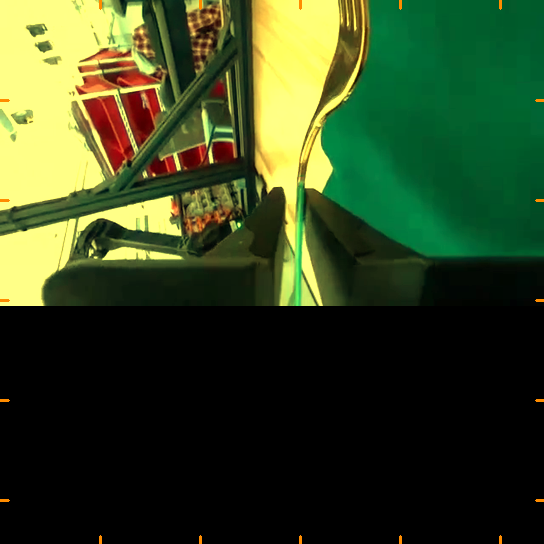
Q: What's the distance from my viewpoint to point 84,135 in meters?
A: From where the picture was taken, point 84,135 is about 2.13 meters away.
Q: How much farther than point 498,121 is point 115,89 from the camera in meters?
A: The depth of point 115,89 exceeds that of point 498,121 by 1.94 meters.
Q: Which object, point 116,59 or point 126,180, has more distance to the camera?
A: Comparing point 126,180 and point 116,59, the more distant object is point 116,59.
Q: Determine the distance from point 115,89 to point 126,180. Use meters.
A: The actual distance between point 115,89 and point 126,180 is close to 1.91 meters.
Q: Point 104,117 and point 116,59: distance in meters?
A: The direct distance between point 104,117 and point 116,59 works out to 0.44 meters.
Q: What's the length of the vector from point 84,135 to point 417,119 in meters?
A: The real-world distance between point 84,135 and point 417,119 is approximately 2.52 meters.
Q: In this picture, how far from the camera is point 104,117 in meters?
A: The depth at point 104,117 is 2.10 meters.
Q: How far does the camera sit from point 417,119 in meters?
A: Relative to the camera, point 417,119 sits at a depth of 0.11 meters.
